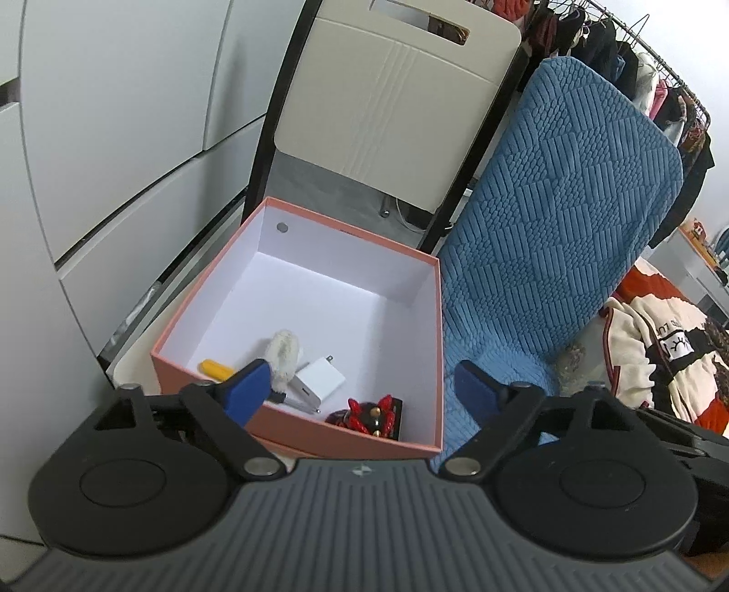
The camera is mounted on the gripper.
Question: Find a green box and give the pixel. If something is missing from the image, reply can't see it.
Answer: can't see it

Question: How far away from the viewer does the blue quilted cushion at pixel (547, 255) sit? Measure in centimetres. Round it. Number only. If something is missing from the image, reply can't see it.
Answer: 54

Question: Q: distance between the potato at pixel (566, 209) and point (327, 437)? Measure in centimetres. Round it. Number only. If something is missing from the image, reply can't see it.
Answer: can't see it

